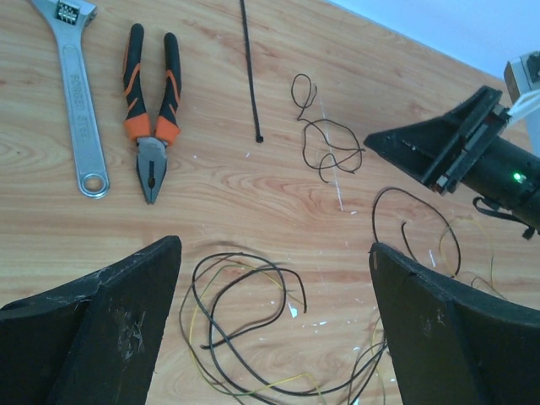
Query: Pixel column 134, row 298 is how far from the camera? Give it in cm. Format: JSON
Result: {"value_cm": 10.3}
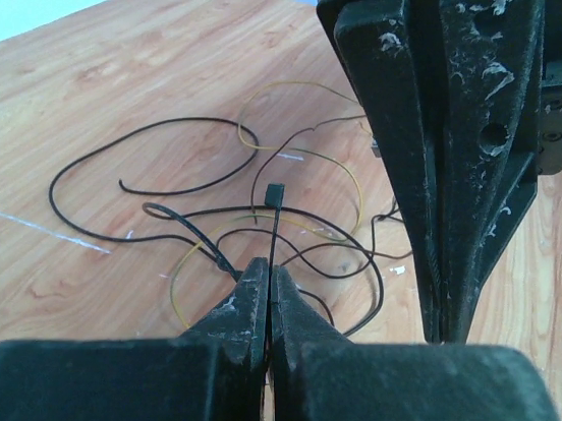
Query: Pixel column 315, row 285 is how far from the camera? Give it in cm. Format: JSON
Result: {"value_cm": 26.8}
